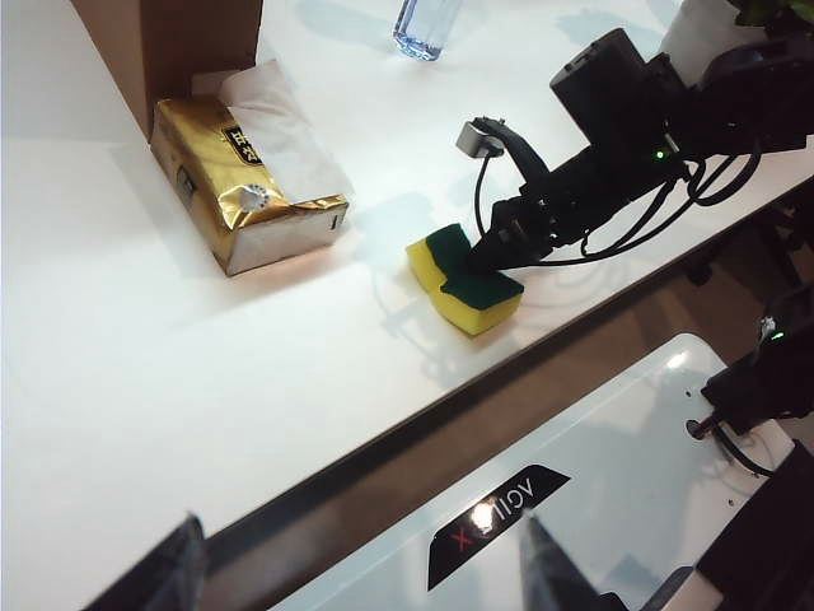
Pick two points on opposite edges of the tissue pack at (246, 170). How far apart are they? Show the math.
Physical size ≈ 14.1 cm
Edges: (202, 96), (296, 254)
Size in the image = √((296 − 202)² + (254 − 96)²) = 184 px
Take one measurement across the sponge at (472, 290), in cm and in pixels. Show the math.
Physical size ≈ 10.1 cm
Edges: (420, 241), (503, 320)
Size in the image = √((503 − 420)² + (320 − 241)²) = 115 px
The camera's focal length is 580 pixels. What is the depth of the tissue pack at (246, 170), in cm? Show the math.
Depth = focal length × physical size / size in the image = 580 × 14.1 / 184 = 44.4 cm
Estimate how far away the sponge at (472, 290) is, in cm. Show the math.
Depth = focal length × physical size / size in the image = 580 × 10.1 / 115 = 50.9 cm
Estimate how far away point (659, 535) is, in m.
0.472
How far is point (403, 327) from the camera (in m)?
0.487
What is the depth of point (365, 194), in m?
0.551
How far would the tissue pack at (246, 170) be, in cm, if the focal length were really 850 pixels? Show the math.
Depth = focal length × physical size / size in the image = 850 × 14.1 / 184 = 65.1 cm
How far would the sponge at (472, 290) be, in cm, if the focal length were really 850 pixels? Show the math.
Depth = focal length × physical size / size in the image = 850 × 10.1 / 115 = 74.7 cm
